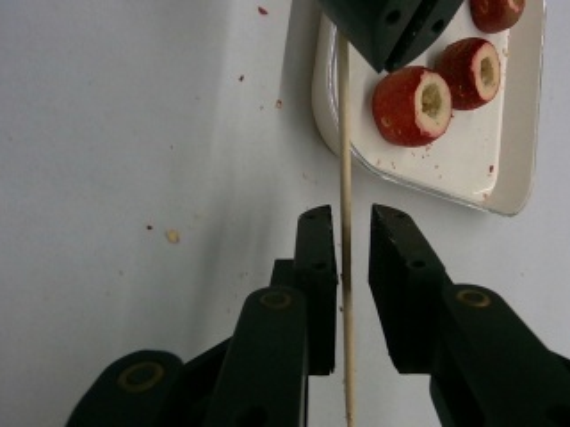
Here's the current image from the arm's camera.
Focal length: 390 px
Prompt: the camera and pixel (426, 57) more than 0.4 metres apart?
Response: no

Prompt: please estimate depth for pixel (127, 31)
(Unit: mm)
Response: approximately 104 millimetres

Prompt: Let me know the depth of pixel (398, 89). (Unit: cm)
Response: approximately 13.9 centimetres

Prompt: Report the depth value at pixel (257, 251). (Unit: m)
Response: approximately 0.127 metres

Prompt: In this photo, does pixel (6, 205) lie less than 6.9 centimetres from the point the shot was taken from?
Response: no

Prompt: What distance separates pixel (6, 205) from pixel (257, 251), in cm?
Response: approximately 6.5 centimetres

